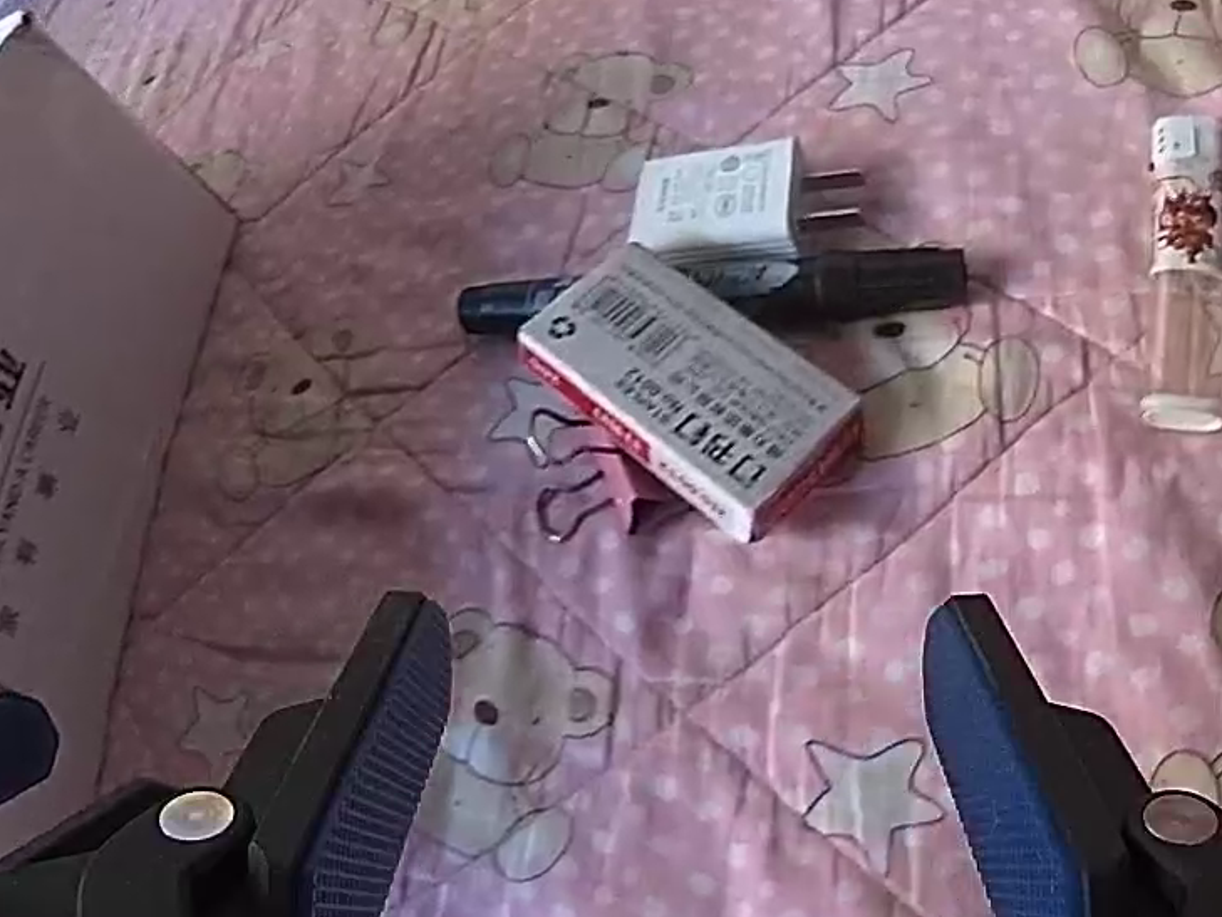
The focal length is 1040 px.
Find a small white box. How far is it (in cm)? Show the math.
Location: (674, 376)
Edge pixels: (570, 287), (815, 482)
Apparent size = sqrt((815 - 570)^2 + (482 - 287)^2) = 313 px
Real size ≈ 7.1 cm
Distance from the camera = focal length * real size / apparent size = 1040 * 7.1 / 313 = 23.6 cm
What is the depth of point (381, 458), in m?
0.276
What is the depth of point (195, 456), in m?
0.306
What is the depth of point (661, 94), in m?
0.309
